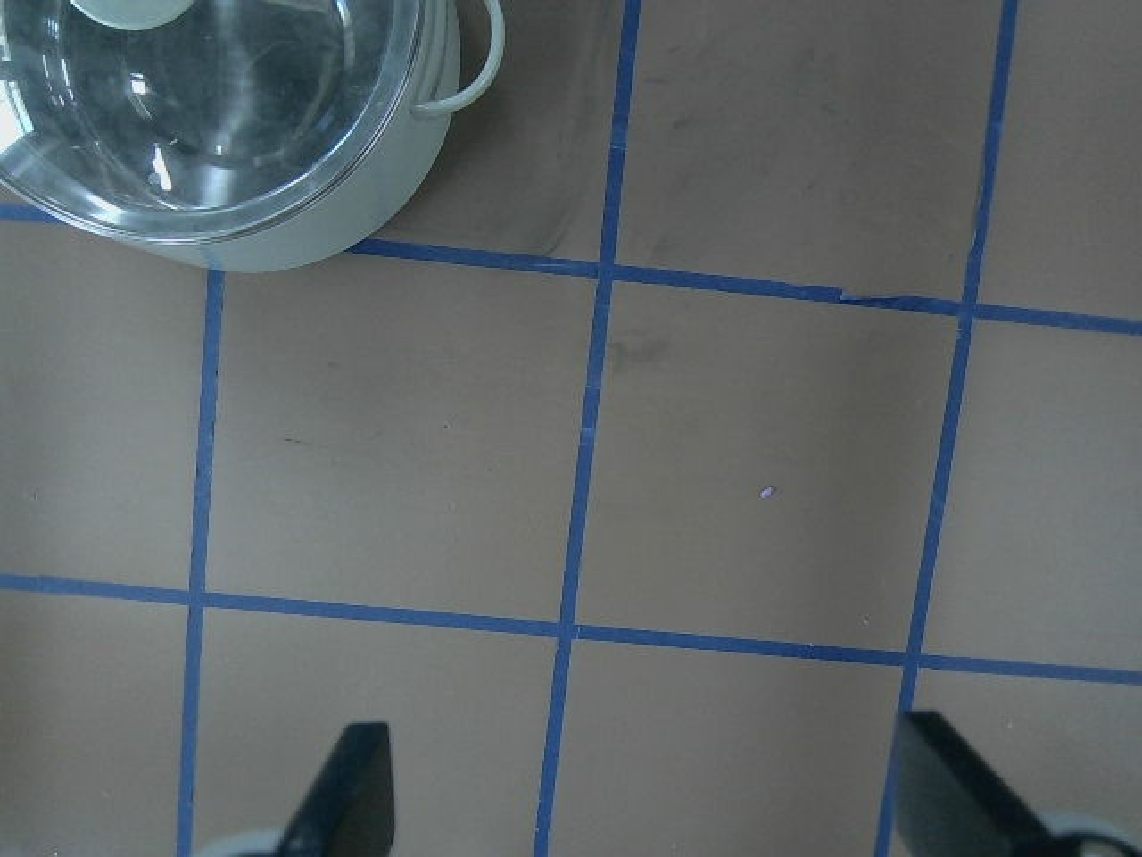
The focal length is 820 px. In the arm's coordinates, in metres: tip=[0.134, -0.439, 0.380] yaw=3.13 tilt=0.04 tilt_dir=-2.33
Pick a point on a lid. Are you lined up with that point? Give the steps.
Lid: pixel (165, 120)
Going straight down, the gripper lands at: (581, 479)
Error right in the picture ≈ -0.231 m
Error up in the picture ≈ 0.213 m
Picture right, in the arm's axes = (cos(yaw), sin(yaw)) = (cos(3.13), sin(3.13)) = (-1.000, 0.012)
Picture up, in the arm's axes = (-sin(yaw), cos(yaw)) = (-0.012, -1.000)
Move = error right · picture right + error up · picture up = -0.231 · (-1.000, 0.012) + 0.213 · (-0.012, -1.000) = (0.228, -0.216) m
New position = tip + move = (0.134, -0.439) + (0.228, -0.216) = (0.362, -0.655) m
Length of the move = √(0.228² + (-0.216)²) = 0.314 m
Lined up (within 0.02 m)? 0.314 ≥ 0.02, so no
